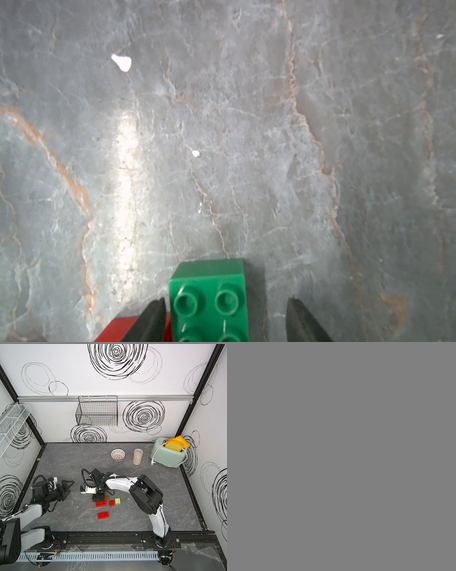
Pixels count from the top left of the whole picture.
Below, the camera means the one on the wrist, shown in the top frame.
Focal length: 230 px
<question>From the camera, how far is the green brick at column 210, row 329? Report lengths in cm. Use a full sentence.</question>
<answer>Looking through the camera, the green brick at column 210, row 329 is about 9 centimetres away.</answer>
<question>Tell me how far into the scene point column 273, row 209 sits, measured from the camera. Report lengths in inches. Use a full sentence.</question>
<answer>The camera is separated from point column 273, row 209 by 4 inches.</answer>
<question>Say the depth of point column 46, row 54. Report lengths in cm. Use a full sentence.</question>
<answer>The distance between the lens and point column 46, row 54 is 12 centimetres.</answer>
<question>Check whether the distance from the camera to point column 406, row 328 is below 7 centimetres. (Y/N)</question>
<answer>N</answer>
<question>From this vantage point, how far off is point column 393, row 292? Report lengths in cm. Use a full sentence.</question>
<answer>From the lens, point column 393, row 292 is about 11 centimetres away.</answer>
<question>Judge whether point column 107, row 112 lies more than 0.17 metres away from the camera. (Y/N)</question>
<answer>N</answer>
